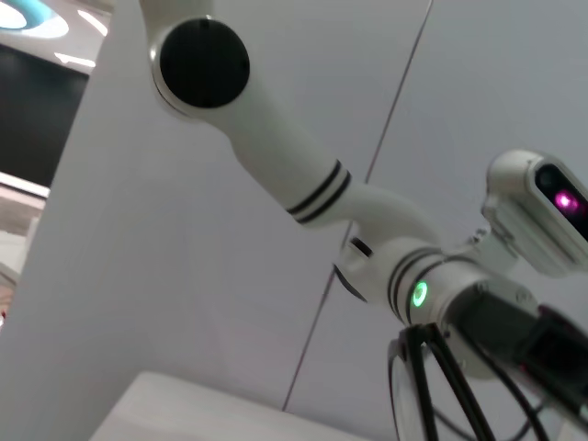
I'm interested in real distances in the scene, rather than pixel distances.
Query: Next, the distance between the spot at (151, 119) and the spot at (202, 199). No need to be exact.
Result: 11 cm
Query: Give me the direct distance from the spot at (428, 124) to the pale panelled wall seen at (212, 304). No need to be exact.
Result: 36 cm
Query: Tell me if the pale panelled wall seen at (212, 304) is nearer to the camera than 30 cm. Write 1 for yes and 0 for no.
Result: 0
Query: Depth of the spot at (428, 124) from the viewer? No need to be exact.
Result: 72 cm
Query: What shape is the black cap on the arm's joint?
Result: The black cap is round.
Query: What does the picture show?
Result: A white robot arm with black bands, cables and small glowing lights is in front of a pale panelled wall.
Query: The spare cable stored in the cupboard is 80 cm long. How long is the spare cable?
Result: The spare cable is 80 cm long.
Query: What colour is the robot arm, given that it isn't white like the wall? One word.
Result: White
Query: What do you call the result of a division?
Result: The quotient
